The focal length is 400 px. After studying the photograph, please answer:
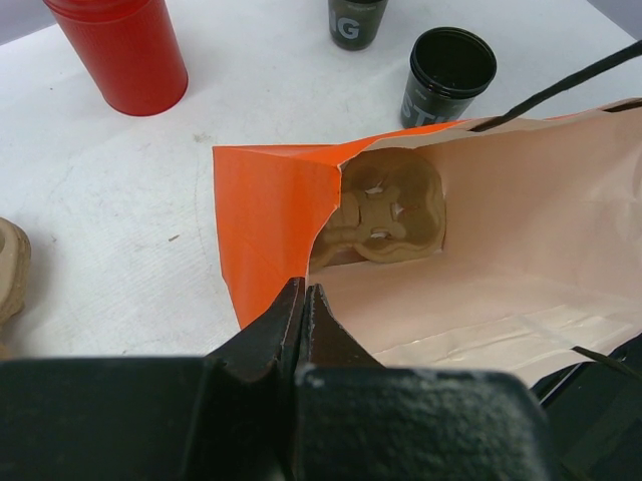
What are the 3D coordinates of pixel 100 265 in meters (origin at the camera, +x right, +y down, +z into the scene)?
(-0.226, 0.021, 0.406)

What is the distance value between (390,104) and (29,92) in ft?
1.459

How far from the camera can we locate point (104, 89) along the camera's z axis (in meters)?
0.441

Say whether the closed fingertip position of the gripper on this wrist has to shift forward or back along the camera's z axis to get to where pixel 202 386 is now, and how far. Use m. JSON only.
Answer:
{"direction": "back", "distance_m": 0.114}

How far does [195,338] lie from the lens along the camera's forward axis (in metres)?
0.388

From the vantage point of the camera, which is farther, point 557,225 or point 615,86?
point 615,86

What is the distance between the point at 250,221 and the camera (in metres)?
0.224

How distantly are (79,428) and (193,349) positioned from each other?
14.97 inches

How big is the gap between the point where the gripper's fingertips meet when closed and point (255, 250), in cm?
7.9

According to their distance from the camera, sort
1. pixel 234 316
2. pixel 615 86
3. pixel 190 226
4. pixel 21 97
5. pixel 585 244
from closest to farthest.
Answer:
pixel 585 244 → pixel 234 316 → pixel 190 226 → pixel 21 97 → pixel 615 86

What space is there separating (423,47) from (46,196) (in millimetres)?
442

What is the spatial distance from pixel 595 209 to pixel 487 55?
23.2 centimetres

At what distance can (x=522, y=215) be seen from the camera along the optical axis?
1.032 feet

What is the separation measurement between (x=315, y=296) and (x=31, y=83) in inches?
21.36

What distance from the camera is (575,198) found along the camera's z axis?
0.277 metres

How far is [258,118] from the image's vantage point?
1.589 feet

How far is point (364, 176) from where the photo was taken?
387 millimetres

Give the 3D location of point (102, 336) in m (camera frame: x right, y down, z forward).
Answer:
(-0.211, 0.089, 0.382)

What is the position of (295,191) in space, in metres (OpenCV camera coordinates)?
(-0.009, -0.021, 0.158)

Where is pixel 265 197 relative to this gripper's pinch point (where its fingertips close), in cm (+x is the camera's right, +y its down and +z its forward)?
(-2.1, -4.0, 4.4)

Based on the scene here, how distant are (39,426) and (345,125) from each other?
491mm

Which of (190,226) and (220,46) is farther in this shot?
(220,46)

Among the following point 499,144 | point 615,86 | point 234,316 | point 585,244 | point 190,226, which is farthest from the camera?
point 615,86

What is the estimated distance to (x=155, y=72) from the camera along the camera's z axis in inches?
16.89

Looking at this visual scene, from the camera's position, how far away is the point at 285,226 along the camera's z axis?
0.563ft

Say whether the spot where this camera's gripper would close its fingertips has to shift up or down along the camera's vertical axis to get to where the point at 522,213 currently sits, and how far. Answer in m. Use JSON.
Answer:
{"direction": "up", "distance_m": 0.042}

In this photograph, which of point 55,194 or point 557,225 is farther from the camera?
point 55,194
